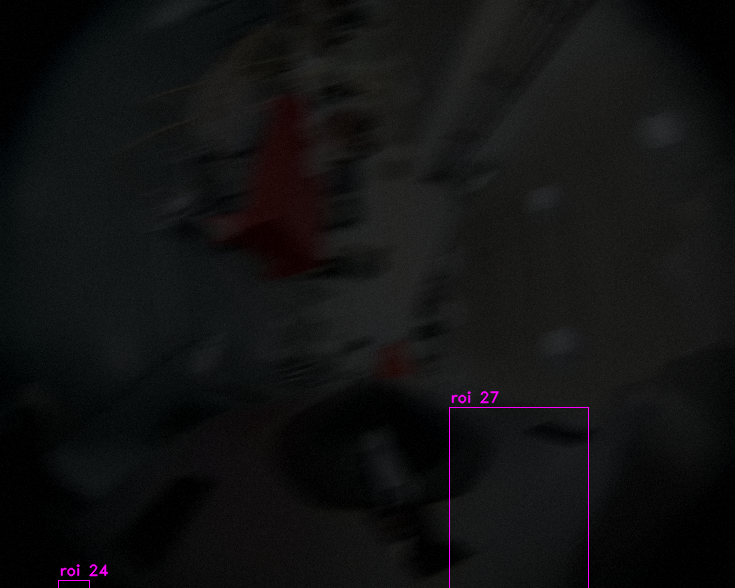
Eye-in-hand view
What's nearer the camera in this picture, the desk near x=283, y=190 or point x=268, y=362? The desk near x=283, y=190
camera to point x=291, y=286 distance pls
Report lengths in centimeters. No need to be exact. 233 cm
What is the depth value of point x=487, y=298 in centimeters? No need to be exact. 548 cm
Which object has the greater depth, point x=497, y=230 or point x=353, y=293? Point x=497, y=230
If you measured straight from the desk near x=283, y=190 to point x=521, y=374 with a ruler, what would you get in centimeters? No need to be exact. 652 cm
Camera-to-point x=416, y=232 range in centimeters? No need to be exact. 394 cm
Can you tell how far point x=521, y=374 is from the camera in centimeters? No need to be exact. 393 cm
